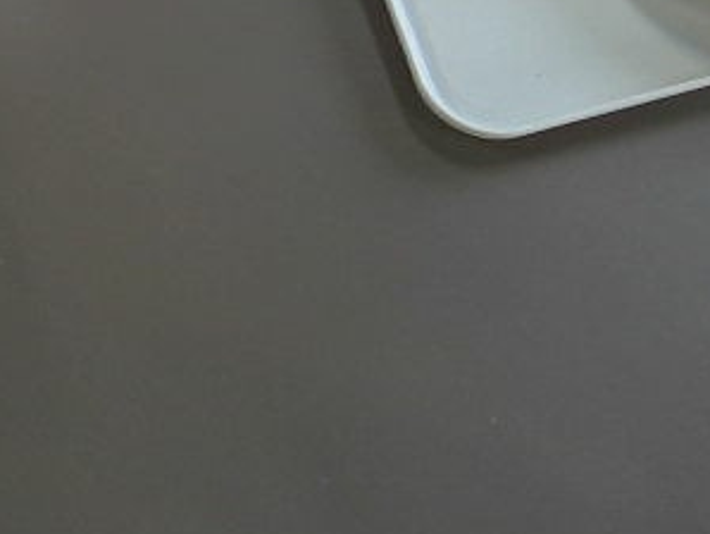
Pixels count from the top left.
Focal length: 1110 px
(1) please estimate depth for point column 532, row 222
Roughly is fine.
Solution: approximately 47 centimeters
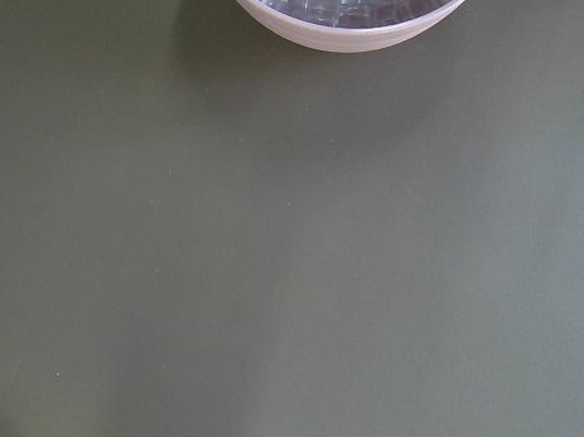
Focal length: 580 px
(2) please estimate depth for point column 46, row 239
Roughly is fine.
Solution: approximately 40 centimeters
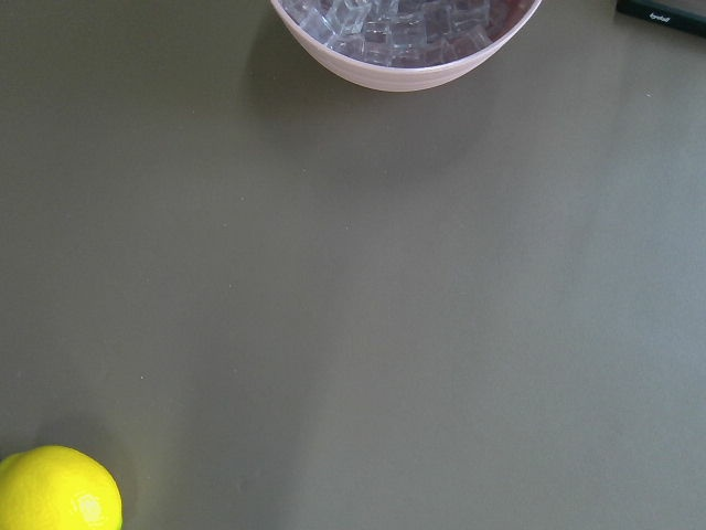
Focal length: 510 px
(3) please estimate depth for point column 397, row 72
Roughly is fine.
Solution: approximately 32 centimeters
